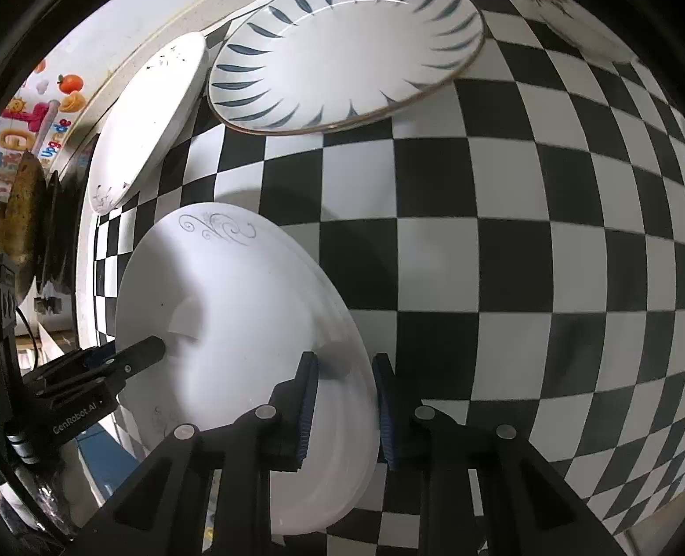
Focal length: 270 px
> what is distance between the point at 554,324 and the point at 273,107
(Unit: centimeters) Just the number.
18
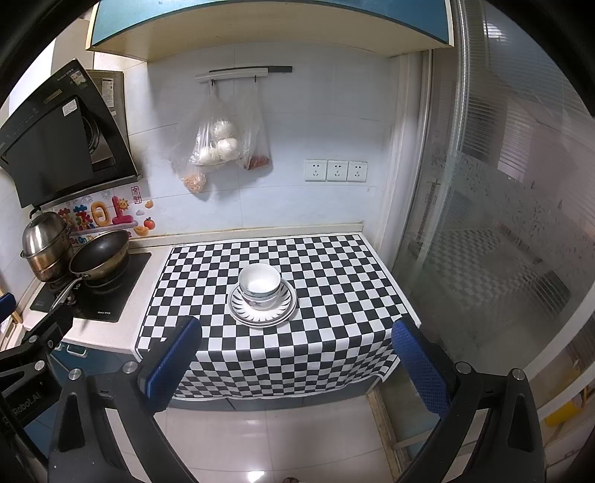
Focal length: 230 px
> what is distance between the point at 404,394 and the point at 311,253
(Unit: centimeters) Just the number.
72
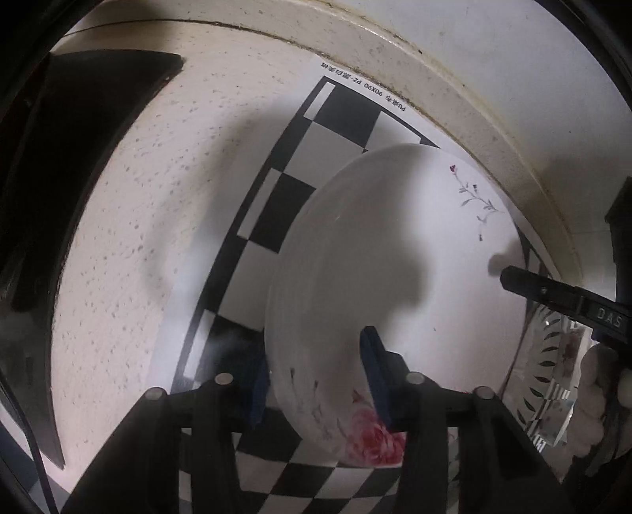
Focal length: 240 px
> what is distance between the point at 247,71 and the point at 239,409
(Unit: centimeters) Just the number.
19
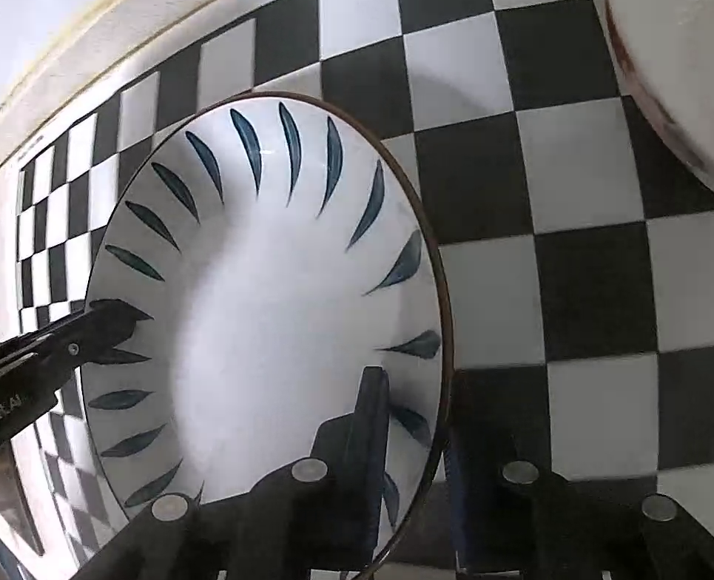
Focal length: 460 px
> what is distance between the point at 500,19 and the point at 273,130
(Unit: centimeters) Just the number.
9
